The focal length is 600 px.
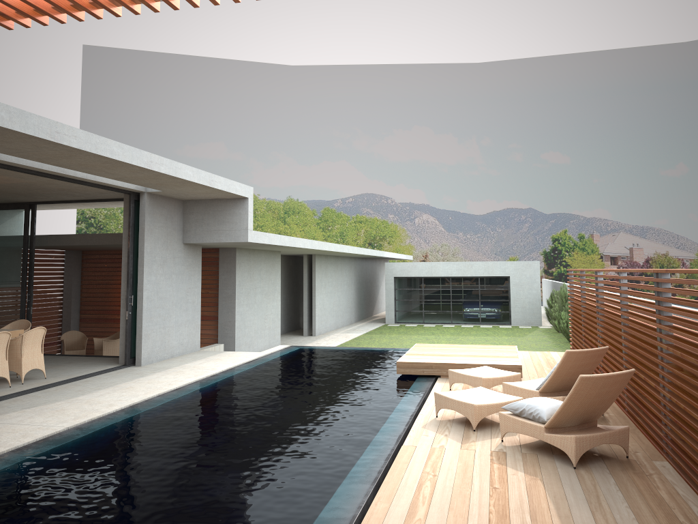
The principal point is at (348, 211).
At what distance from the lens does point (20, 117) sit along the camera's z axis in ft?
21.5

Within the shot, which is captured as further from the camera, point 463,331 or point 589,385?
point 463,331

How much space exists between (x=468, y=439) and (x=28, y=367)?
709 centimetres

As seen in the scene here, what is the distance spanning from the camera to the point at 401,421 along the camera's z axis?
23.0 feet

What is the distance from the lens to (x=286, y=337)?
71.0 ft

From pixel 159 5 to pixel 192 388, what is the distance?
7.20m

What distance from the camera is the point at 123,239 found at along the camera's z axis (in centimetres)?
1154

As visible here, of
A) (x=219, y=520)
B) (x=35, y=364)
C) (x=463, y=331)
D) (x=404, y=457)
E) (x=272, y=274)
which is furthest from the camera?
(x=463, y=331)

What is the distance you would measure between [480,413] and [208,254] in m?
10.7

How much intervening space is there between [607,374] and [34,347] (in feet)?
28.0

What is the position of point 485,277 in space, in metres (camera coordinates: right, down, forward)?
(6.05, 2.92, 26.65)

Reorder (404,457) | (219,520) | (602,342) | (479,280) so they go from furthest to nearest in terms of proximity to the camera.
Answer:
(479,280)
(602,342)
(404,457)
(219,520)

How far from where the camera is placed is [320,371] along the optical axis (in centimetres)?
1055

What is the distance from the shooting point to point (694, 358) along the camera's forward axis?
466cm

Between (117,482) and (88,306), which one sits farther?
(88,306)

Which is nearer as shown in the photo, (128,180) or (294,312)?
(128,180)

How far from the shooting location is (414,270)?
89.6 feet

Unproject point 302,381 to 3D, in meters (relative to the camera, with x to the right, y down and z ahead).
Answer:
(-0.74, 2.72, 9.66)

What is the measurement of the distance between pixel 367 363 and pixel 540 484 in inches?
262

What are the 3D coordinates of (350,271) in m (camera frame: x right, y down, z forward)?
(0.05, 2.72, 27.41)

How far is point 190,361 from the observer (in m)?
11.8

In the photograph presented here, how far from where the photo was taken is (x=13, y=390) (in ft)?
29.1

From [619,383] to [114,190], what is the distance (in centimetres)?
891
